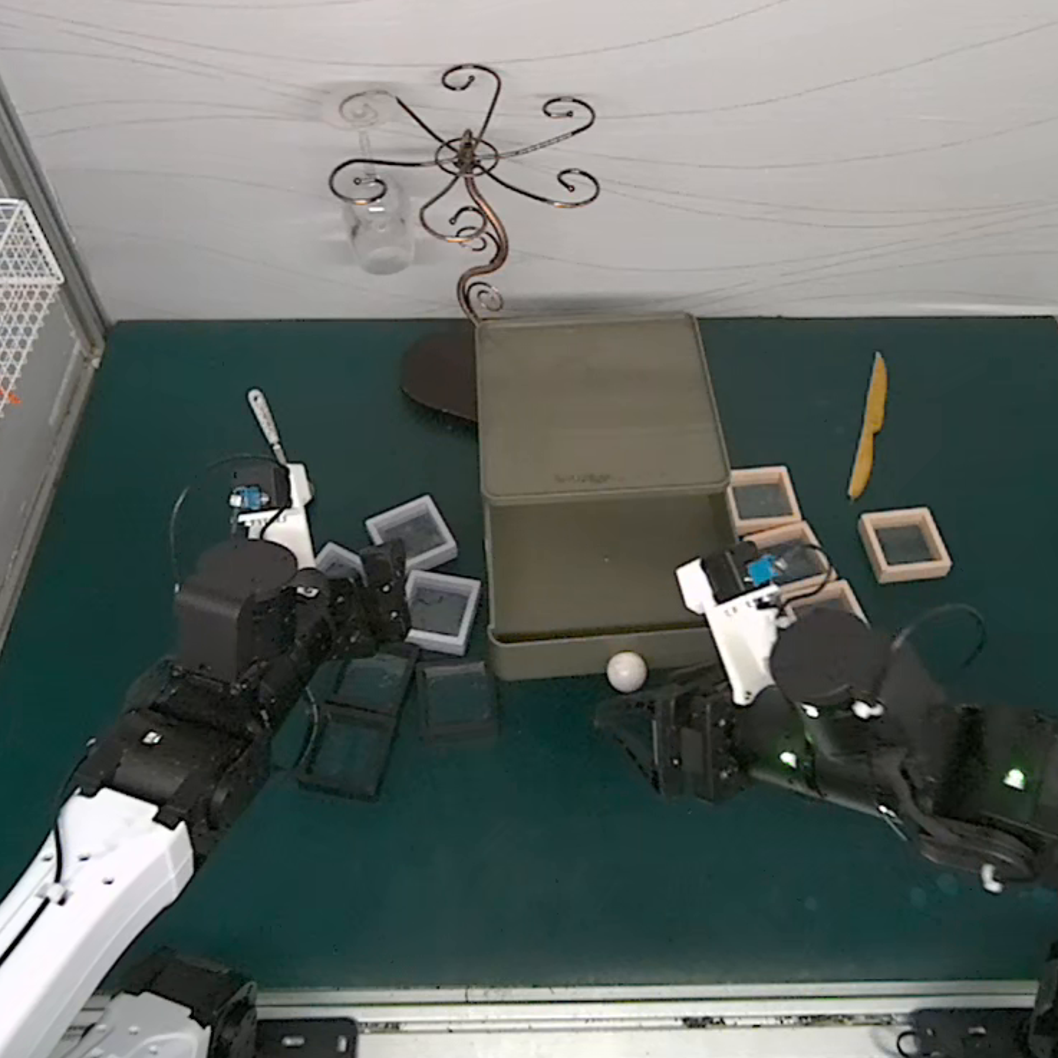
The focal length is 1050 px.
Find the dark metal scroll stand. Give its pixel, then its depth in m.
(458, 211), 0.860 m
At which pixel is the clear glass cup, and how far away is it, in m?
(381, 247), 1.055 m
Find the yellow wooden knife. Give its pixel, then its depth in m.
(877, 378), 1.193 m
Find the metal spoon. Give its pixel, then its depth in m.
(259, 401), 1.160 m
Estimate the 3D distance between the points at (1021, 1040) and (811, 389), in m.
0.64
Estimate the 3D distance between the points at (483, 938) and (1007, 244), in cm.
90.3
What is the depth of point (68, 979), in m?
0.48
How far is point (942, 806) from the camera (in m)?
0.54
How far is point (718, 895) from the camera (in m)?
0.83
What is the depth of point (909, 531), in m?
1.05
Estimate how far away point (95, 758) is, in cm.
56.2
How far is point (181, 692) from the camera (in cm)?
60.4
